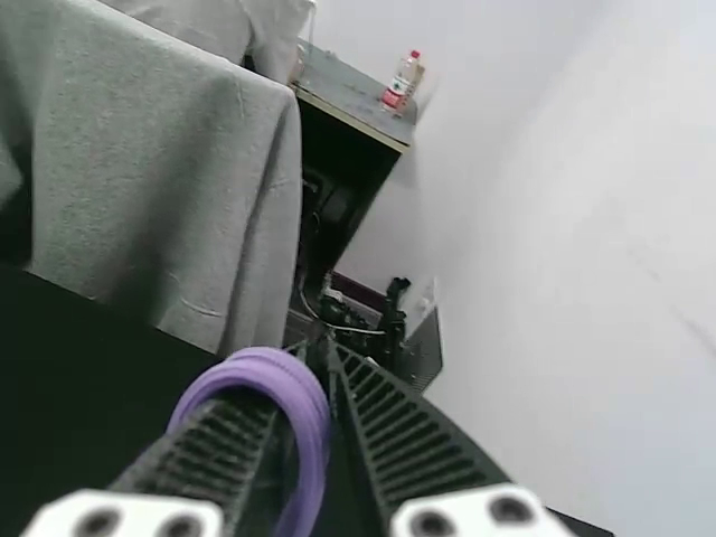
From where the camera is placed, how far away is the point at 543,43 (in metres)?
1.45

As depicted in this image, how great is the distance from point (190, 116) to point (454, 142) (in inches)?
47.24

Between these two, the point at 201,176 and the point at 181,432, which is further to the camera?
the point at 201,176

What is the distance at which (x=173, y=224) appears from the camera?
2.310 feet

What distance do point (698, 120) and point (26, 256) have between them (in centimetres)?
103.8

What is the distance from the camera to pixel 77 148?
2.029 feet

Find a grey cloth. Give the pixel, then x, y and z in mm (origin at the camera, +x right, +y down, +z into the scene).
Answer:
(135,168), at (-272, -120, 640)

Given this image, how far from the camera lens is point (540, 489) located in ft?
2.57

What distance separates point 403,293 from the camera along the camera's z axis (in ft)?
6.23

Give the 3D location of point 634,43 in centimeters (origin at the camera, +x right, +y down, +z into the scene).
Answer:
(61.1, -47.5, 108.9)

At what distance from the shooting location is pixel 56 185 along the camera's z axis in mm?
638

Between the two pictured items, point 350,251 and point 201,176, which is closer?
point 201,176

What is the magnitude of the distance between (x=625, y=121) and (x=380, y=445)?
3.597 ft

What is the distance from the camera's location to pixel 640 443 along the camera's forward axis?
653mm

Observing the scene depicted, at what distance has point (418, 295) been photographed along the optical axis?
1.72m

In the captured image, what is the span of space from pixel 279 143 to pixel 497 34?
3.799ft

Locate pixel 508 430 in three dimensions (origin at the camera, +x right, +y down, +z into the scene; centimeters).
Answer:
(28.8, 30.5, 92.7)

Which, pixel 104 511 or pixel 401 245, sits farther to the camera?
pixel 401 245
